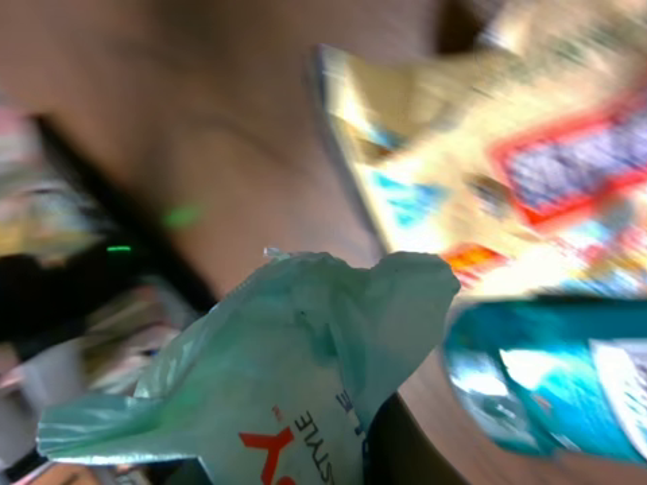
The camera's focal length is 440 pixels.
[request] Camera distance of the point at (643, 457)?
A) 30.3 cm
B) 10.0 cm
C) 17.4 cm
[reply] C
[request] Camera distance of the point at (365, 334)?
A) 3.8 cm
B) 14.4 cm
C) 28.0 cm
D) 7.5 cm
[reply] D
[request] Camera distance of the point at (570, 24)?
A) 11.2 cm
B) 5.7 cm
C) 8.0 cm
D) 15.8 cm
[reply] A
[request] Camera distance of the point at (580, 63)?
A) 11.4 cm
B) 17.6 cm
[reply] A
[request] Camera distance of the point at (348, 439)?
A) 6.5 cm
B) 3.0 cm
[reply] A
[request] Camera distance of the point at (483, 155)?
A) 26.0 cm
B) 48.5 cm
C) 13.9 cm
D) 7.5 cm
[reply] C
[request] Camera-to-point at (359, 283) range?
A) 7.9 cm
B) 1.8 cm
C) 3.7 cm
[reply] A
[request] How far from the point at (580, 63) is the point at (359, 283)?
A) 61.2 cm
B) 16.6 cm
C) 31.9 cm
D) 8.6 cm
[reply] D
